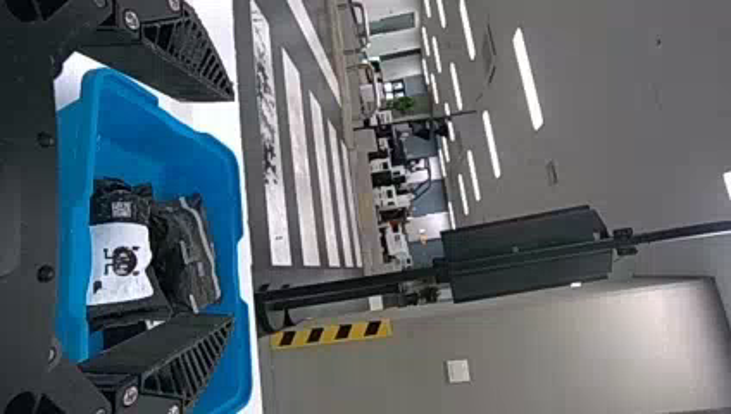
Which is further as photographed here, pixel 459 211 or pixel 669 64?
pixel 459 211

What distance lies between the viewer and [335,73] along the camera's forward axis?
686.2cm

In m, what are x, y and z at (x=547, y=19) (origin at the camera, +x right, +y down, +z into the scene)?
(1.787, -1.885, 3.772)

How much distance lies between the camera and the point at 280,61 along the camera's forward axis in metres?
3.645

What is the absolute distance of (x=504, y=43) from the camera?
5.112m

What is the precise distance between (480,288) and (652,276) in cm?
177.9

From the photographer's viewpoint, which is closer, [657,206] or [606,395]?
[606,395]

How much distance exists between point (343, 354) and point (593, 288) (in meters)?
1.642

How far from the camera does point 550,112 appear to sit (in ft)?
13.345

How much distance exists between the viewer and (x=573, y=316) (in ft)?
7.213

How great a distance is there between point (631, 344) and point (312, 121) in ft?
12.317

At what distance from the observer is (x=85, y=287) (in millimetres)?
261

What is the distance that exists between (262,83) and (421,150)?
198.98 inches

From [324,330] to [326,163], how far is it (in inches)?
113.61

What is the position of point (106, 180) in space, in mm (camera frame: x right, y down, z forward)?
(-244, -23, 342)

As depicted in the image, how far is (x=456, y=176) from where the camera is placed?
7673 millimetres

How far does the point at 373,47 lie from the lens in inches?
287.19

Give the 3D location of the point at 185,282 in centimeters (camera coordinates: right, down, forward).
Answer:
(-18.9, 7.8, 38.0)

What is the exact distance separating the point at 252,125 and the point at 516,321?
7.272 ft

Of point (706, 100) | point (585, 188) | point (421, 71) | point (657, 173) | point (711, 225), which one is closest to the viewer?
point (711, 225)

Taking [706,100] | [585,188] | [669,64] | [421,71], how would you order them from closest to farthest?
[706,100], [669,64], [585,188], [421,71]

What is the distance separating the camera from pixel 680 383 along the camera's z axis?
2.067 meters

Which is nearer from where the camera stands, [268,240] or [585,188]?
[268,240]
